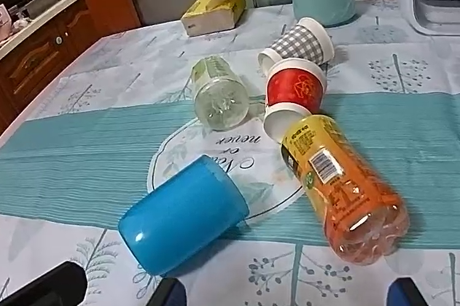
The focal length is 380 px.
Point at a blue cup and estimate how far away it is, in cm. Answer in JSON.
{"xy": [184, 215], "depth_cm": 29.1}
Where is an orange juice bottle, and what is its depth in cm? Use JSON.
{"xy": [362, 215], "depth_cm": 25.2}
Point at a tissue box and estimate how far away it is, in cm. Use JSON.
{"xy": [218, 10], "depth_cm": 64.4}
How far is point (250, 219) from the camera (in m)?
0.341
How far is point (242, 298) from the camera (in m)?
0.285
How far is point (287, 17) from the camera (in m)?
0.670
